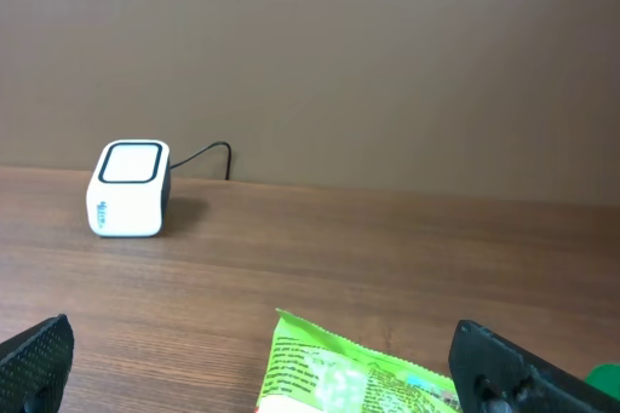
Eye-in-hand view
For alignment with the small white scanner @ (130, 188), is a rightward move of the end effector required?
no

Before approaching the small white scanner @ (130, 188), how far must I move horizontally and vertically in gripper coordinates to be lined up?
left 15.9 cm, then down 11.7 cm

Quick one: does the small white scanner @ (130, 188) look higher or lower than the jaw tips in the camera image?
higher

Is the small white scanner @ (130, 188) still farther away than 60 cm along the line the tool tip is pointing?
no

